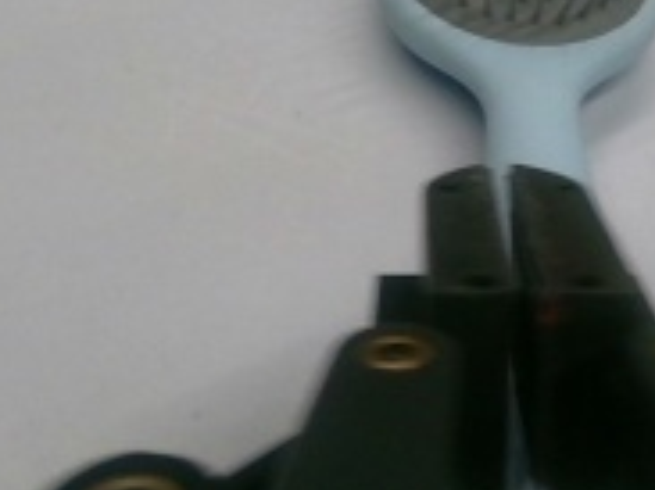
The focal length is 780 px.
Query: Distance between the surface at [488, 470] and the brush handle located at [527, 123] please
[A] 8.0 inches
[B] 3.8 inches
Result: [B]
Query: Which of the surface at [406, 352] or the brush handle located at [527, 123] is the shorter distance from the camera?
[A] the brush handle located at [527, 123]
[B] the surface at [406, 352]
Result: [B]
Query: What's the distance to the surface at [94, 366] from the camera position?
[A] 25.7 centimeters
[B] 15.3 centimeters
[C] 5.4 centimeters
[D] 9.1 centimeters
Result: [B]
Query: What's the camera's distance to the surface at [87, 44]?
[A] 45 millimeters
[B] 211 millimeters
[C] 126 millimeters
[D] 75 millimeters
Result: [B]
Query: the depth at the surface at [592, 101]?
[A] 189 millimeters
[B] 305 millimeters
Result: [A]
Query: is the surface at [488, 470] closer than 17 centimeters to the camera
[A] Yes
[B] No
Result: [A]
